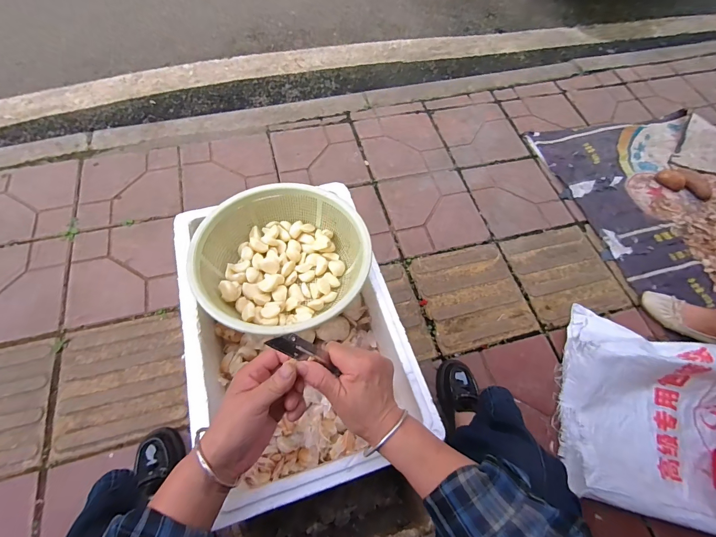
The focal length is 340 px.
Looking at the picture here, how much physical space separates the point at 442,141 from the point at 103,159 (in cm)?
116.6

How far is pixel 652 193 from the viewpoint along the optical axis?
120.0 cm

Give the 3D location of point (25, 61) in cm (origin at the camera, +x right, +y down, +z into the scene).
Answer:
(-130.3, -81.3, 134.8)

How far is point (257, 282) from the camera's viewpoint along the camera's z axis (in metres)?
0.54

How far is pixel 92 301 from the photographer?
926 millimetres

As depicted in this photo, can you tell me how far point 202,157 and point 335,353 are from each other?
3.455 feet

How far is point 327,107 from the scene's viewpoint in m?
1.31

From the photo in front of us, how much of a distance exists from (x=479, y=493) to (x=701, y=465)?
2.970 feet

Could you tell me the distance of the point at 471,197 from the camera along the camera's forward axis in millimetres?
1152

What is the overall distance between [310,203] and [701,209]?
1.40 meters

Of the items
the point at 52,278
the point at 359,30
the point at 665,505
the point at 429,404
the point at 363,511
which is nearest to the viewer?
the point at 429,404

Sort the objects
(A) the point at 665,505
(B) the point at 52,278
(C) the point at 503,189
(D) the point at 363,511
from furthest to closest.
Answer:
(C) the point at 503,189 → (B) the point at 52,278 → (A) the point at 665,505 → (D) the point at 363,511

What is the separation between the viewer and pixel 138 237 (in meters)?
1.02

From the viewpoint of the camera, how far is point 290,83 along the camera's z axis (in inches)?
56.31

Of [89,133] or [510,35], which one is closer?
[89,133]

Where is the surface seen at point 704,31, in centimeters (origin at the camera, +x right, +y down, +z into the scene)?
(185.7, -127.1, 183.5)

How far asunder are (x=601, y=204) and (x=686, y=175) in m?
0.32

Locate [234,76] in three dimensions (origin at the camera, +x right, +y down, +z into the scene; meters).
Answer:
(-0.508, -0.792, 1.419)

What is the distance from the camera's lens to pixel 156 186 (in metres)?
1.10

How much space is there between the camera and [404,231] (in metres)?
1.07

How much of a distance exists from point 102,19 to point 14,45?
338mm

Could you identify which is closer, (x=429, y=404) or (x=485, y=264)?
(x=429, y=404)

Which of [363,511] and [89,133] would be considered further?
[89,133]
